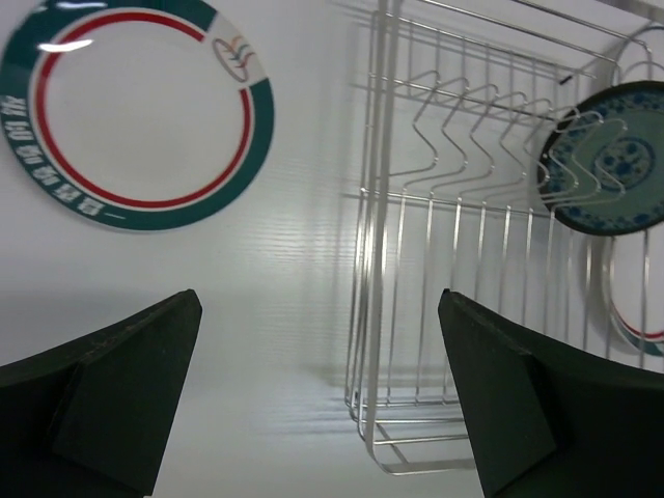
The distance between the lens and the rack located at (488, 208) is 43.3 cm.
Relative to the camera, pixel (508, 453) sits at a depth of 9.2 cm.
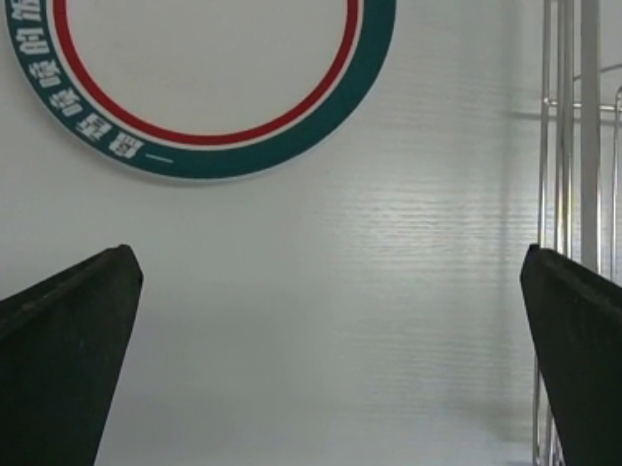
The distance between the lens and the dish rack located at (586, 116) is 35.9 cm.
Relative to the camera, pixel (60, 50) sits at a depth of 33.2 cm.
